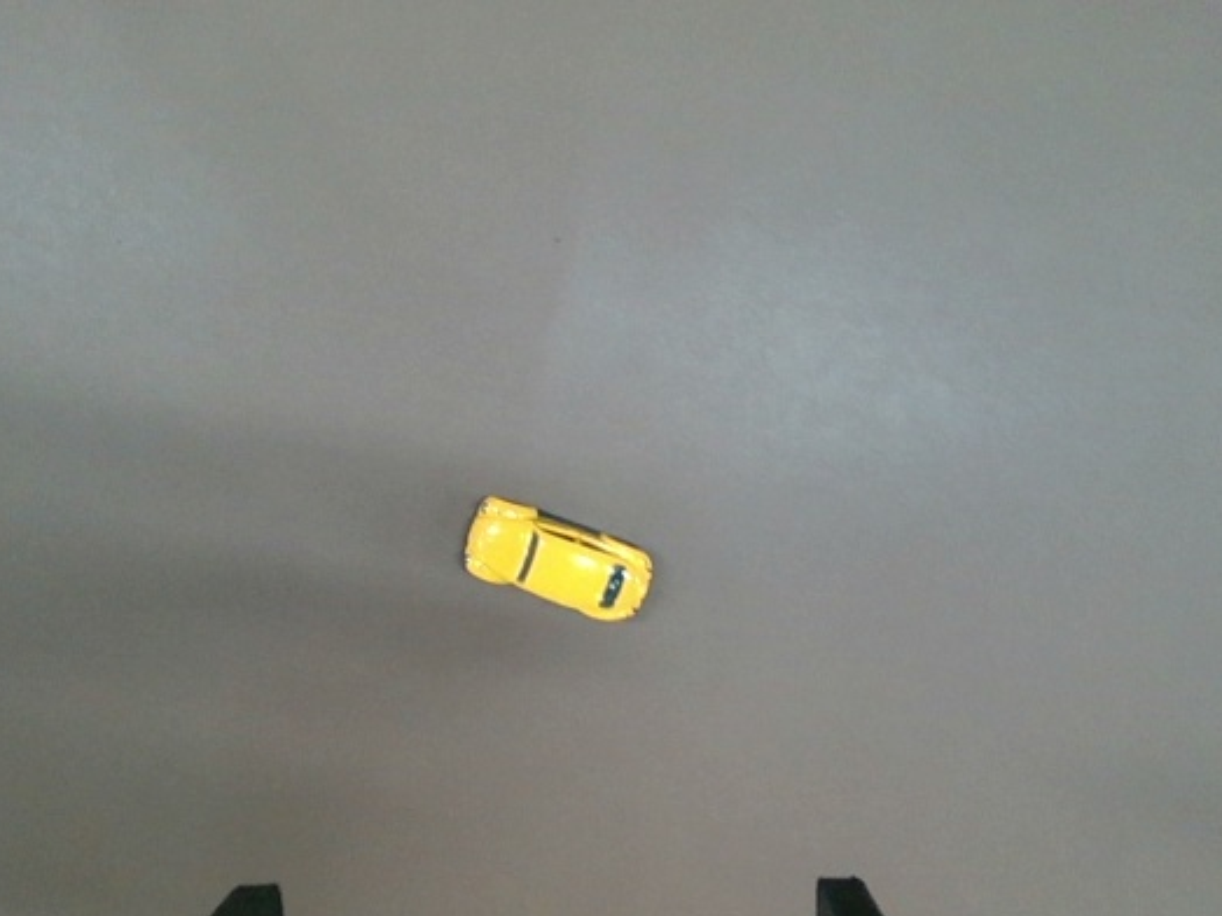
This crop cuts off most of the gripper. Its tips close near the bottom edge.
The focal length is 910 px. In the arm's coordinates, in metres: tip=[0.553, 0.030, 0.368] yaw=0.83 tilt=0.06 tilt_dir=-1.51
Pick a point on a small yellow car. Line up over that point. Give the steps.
Small yellow car: at (573, 566)
Where the gripper would land: (613, 578)
Error right in the image ≈ -0.021 m
Error up in the image ≈ 0.007 m
Image right, in the arm's axes = (cos(yaw), sin(yaw)) = (cos(0.83), sin(0.83)) = (0.675, 0.738)
Image up, in the arm's axes = (-sin(yaw), cos(yaw)) = (-0.738, 0.675)
Move = error right × image right + error up × image up = -0.021 × (0.675, 0.738) + 0.007 × (-0.738, 0.675) = (-0.019, -0.011) m
Target = tip + move = (0.553, 0.030) + (-0.019, -0.011) = (0.534, 0.019) m
Length of the move = √((-0.019)² + (-0.011)²) = 0.022 m
Lined up before moving (within 0.02 m)? 0.022 ≥ 0.02, so no
